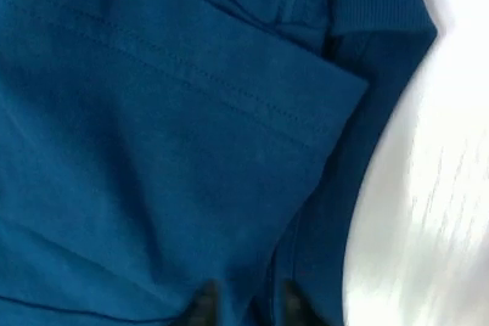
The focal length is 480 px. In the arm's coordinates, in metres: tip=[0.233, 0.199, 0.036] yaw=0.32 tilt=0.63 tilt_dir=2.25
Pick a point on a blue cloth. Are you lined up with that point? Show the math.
Blue cloth: at (86, 150)
Going straight down, the gripper lands at: (261, 269)
Offset right in the image ≈ -0.055 m
Offset up in the image ≈ 0.041 m
Image right, in the arm's axes = (cos(yaw), sin(yaw)) = (cos(0.32), sin(0.32)) = (0.949, 0.315)
Image up, in the arm's axes = (-sin(yaw), cos(yaw)) = (-0.315, 0.949)
Move = offset right × image right + offset up × image up = -0.055 × (0.949, 0.315) + 0.041 × (-0.315, 0.949) = (-0.065, 0.022) m
Goal = tip + move = (0.233, 0.199) + (-0.065, 0.022) = (0.168, 0.221) m
Distance to move = √((-0.065)² + 0.022²) = 0.069 m
Lined up (within 0.02 m)? 0.069 ≥ 0.02, so no
